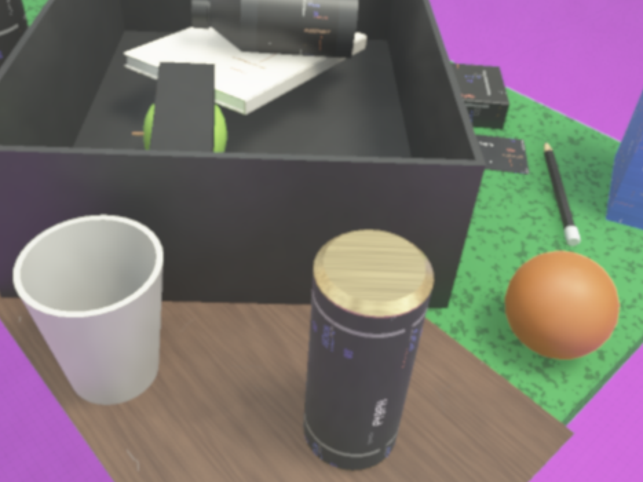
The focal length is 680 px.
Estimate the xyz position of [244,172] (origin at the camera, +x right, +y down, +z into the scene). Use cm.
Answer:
(-4.4, -3.9, 38.2)

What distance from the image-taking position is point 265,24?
54.8cm

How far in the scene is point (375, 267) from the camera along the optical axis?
29.7cm

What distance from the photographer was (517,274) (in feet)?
1.39

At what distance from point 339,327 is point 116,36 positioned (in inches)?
20.85

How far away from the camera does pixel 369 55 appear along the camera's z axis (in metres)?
0.72

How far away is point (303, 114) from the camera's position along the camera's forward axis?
629 millimetres

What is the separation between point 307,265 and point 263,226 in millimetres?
42

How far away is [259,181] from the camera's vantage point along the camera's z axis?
15.20 inches

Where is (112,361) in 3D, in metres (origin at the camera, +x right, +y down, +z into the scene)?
(-0.111, 0.064, 0.359)

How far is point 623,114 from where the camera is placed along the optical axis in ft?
6.90

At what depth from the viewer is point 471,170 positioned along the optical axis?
384mm

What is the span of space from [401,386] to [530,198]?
0.942 ft

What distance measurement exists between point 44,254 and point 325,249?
0.543ft

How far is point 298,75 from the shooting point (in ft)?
1.86

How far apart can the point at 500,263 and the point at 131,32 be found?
0.48 meters

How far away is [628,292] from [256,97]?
0.31m

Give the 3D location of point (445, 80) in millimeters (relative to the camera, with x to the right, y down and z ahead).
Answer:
(85, -110, 465)
